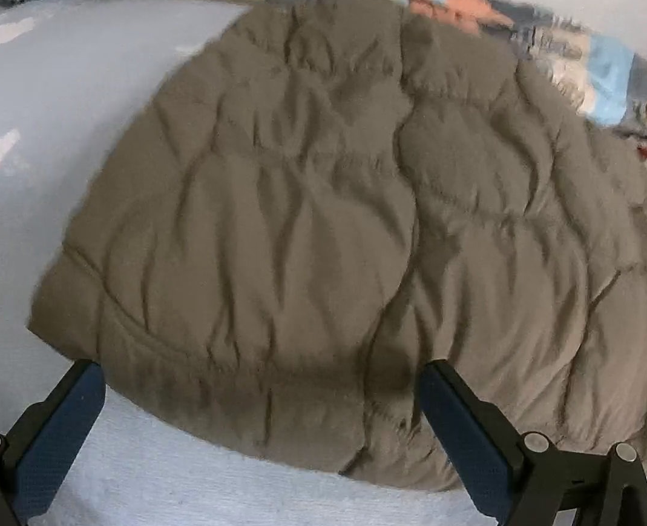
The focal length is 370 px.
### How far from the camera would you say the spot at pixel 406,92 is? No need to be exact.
~20 cm

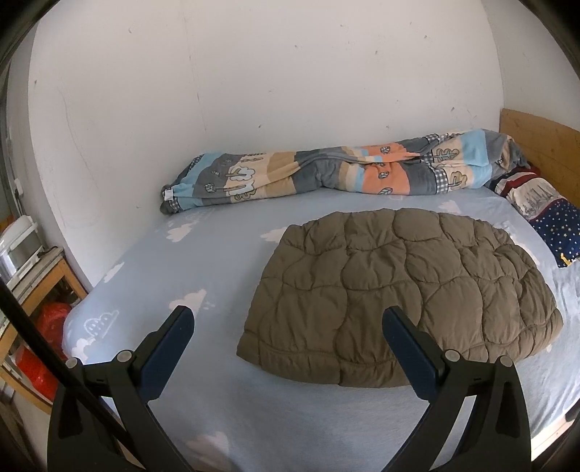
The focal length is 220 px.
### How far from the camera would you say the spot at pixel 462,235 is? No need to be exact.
~30 cm

